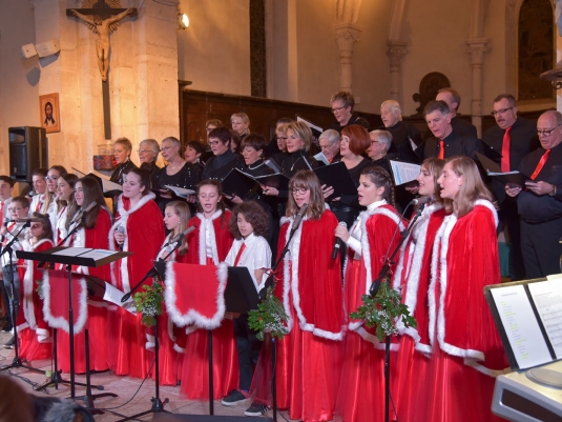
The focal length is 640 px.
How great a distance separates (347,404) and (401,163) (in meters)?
1.68

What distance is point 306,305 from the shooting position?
168 inches

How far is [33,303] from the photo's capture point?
6.06 m

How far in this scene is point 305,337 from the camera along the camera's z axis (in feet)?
14.2

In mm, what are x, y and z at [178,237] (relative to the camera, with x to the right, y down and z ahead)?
(-710, 181, 4403)

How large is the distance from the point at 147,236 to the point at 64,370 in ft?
4.89

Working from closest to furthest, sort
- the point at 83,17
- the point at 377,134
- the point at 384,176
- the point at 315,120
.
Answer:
the point at 384,176
the point at 377,134
the point at 83,17
the point at 315,120

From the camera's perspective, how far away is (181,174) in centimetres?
615

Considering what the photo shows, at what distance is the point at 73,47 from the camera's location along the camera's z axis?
8746 millimetres

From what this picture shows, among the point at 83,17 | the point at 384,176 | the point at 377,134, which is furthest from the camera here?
the point at 83,17

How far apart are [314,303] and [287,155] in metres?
1.85

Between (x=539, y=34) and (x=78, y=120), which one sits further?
(x=539, y=34)

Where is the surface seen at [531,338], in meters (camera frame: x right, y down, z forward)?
(0.84, 0.43, 2.15)

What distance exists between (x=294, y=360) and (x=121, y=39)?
6036mm

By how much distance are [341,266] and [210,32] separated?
23.3ft

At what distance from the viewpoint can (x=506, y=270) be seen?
20.1ft

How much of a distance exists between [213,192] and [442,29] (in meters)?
11.2

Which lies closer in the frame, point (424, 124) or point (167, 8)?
point (167, 8)

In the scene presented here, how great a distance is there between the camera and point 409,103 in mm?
14825

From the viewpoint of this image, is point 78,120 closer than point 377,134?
No

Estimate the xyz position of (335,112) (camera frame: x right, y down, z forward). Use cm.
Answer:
(51, -93, 600)

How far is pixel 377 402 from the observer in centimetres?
403

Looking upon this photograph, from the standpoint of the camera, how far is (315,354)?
4271 millimetres
